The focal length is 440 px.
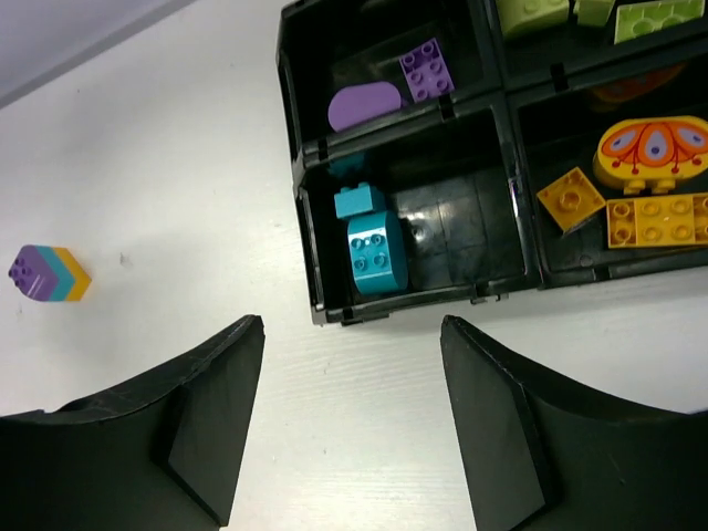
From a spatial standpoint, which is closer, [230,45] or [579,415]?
[579,415]

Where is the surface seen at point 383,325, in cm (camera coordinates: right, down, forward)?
(2.8, 5.2, 36.4)

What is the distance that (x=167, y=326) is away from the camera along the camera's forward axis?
45.5 centimetres

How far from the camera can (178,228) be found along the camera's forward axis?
457 mm

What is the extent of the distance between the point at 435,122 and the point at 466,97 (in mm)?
23

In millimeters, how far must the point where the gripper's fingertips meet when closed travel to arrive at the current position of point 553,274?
147

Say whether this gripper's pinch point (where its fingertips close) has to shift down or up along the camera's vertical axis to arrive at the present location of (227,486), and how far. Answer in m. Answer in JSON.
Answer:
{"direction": "down", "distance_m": 0.036}

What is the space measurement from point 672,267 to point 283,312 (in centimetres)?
29.3

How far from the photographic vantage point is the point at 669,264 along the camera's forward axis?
0.739 feet

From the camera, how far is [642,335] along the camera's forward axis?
292 millimetres

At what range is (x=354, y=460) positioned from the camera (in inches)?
14.41

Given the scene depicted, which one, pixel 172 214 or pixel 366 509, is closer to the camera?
pixel 366 509

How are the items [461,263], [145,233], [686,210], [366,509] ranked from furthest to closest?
[145,233] > [366,509] > [461,263] > [686,210]

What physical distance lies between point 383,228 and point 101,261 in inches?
14.18

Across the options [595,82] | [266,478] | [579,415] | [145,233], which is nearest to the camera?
[579,415]

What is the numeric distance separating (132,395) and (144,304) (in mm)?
430

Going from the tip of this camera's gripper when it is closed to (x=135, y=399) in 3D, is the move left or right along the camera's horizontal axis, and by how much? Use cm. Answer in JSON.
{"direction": "left", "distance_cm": 3.8}

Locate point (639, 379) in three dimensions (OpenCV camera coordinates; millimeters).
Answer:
(196, 79, 291)

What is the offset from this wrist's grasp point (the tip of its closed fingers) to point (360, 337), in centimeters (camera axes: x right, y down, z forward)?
(0.8, 4.2, 22.2)

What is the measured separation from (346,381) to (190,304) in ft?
0.60

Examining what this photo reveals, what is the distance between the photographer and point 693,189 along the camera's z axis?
0.28m

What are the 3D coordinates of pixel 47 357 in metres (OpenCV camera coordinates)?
(-0.371, 0.115, 0.527)

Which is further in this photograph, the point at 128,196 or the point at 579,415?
the point at 128,196

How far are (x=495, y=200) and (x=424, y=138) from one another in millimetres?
80

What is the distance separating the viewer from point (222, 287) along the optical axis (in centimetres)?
43.0

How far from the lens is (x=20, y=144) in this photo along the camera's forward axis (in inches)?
22.60

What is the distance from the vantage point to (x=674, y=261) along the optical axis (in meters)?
0.23
